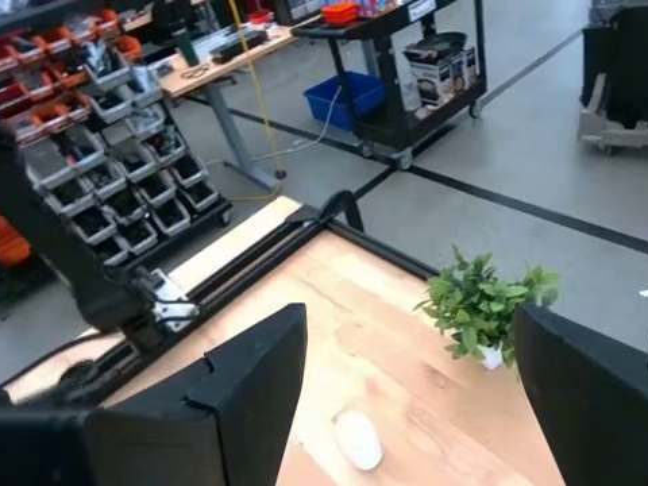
How far away does the spot at pixel (332, 296) sit from the point where this was shot (cm)?
73cm
Distance between the spot at pixel (332, 296) and the spot at pixel (574, 43) please
[cm]
348cm
How far off is the spot at pixel (635, 378) from whoever took this picture (cm)?
6cm
The spot at pixel (114, 97): less than 500cm from camera?
Yes
The spot at pixel (574, 43) vs the spot at pixel (138, 61), which is nearer the lens?
The spot at pixel (138, 61)
Depth reading at the spot at pixel (169, 178) (cm)?
235cm
Please compute the straight-line distance between the spot at pixel (169, 178) and the spot at pixel (516, 26). [cm]
326cm
